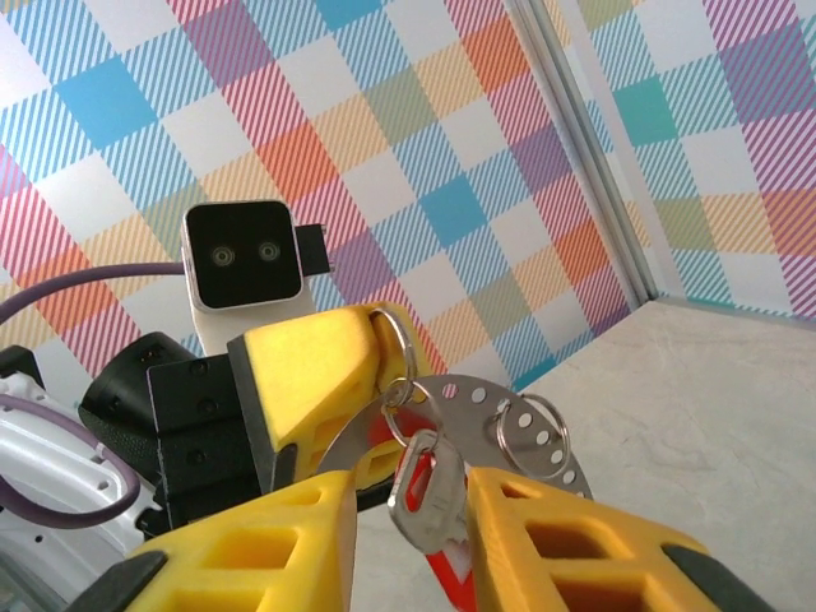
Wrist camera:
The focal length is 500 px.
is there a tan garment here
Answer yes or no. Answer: no
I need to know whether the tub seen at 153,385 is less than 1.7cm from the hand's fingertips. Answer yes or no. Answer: The camera can't see the tub from here.
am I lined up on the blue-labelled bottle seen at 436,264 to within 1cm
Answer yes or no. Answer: I can't find the blue-labelled bottle in this picture.
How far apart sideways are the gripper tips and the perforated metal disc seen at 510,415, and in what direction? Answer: The lateral offset of the perforated metal disc seen at 510,415 from the gripper fingertips is 2.5cm to the right.
